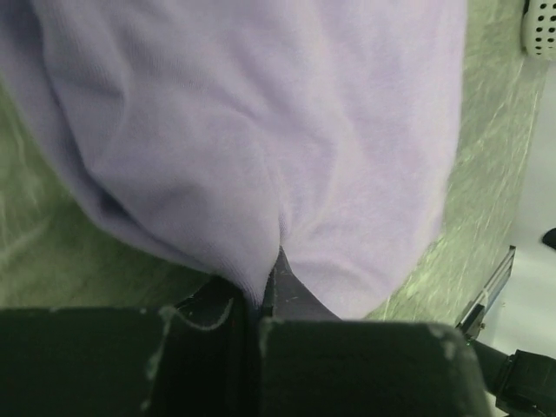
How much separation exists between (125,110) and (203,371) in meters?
0.089

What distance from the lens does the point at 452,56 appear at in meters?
0.256

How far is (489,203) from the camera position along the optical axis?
1.557ft

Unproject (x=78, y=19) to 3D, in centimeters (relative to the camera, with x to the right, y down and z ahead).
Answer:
(-5.6, -5.4, 9.5)

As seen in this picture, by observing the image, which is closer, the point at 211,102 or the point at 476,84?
the point at 211,102

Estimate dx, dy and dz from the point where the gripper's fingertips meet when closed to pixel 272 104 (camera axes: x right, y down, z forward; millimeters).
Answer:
(4, -64, 0)

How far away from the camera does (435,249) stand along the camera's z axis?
0.366m

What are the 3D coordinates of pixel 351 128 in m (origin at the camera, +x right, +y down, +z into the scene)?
(0.042, -0.047, 0.193)

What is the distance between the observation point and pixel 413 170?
246 mm

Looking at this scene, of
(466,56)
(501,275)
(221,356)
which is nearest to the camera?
(221,356)

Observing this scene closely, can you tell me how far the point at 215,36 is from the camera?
125 mm

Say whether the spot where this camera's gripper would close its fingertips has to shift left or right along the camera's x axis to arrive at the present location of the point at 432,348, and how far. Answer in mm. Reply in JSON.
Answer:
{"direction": "right", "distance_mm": 20}

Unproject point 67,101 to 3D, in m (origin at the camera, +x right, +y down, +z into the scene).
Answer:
(-0.063, -0.033, 0.102)

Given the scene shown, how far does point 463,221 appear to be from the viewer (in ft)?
1.345

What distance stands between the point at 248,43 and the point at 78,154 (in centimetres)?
7.6

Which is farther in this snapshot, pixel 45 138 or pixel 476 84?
pixel 476 84

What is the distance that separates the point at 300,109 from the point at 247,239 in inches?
2.79

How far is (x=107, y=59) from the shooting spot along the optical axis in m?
0.102

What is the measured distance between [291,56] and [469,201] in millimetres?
349

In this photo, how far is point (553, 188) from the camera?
0.598 m

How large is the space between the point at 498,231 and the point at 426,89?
42.3 centimetres

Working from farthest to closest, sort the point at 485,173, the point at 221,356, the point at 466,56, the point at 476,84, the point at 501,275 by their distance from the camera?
1. the point at 501,275
2. the point at 485,173
3. the point at 476,84
4. the point at 466,56
5. the point at 221,356

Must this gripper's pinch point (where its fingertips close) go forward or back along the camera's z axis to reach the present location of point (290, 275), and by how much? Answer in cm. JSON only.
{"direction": "back", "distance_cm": 4.5}

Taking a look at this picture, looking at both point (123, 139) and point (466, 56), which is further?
point (466, 56)

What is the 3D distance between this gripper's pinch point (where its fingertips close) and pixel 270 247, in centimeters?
2.0

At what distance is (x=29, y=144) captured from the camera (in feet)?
0.330
